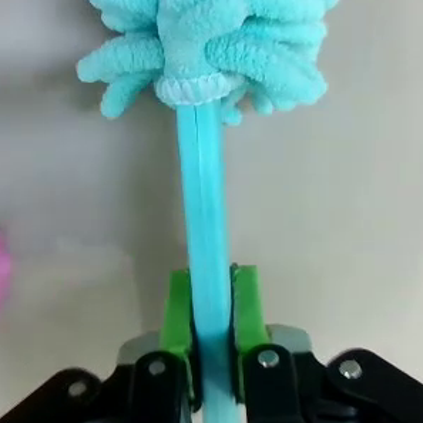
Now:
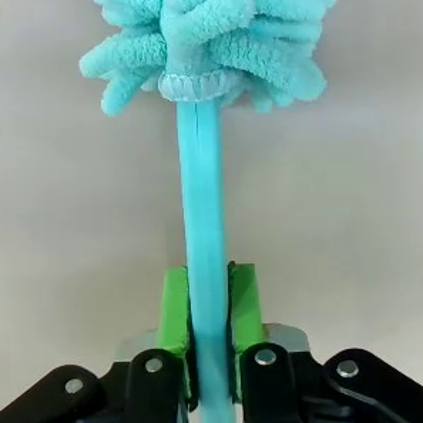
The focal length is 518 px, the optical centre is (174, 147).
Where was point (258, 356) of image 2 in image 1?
on the gripper
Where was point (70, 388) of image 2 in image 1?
on the gripper
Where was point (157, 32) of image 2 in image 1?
moved
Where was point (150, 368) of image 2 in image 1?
on the gripper
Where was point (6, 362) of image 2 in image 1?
out of view
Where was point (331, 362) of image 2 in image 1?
on the gripper
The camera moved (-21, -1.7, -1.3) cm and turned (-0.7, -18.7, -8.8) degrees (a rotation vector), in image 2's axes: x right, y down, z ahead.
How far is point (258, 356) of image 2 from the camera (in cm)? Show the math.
In image 1: it moves with the camera, so can't triangulate
Depth by eye ≈ 10.5 cm
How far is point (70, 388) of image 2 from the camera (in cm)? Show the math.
In image 1: it moves with the camera, so can't triangulate
Depth by eye ≈ 10.2 cm
